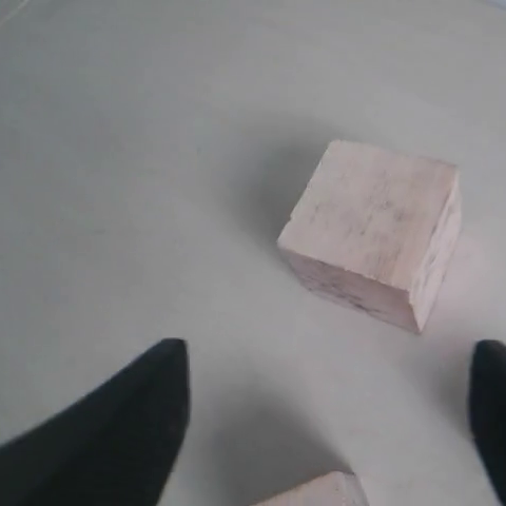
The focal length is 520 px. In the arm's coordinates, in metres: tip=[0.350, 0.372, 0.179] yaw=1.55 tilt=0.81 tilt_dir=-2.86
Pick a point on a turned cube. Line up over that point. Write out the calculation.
Turned cube: at (372, 233)
Spot straight below the gripper: (421, 424)
Offset right in the image ≈ -0.011 m
Offset up in the image ≈ 0.085 m
Image right, in the arm's axes = (cos(yaw), sin(yaw)) = (cos(1.55), sin(1.55)) = (0.021, 1.000)
Image up, in the arm's axes = (-sin(yaw), cos(yaw)) = (-1.000, 0.021)
Move = offset right × image right + offset up × image up = -0.011 × (0.021, 1.000) + 0.085 × (-1.000, 0.021) = (-0.085, -0.009) m
New position = tip + move = (0.350, 0.372) + (-0.085, -0.009) = (0.265, 0.363) m
Length of the move = √((-0.085)² + (-0.009)²) = 0.085 m
Lined up before moving (within 0.02 m)? 0.085 ≥ 0.02, so no
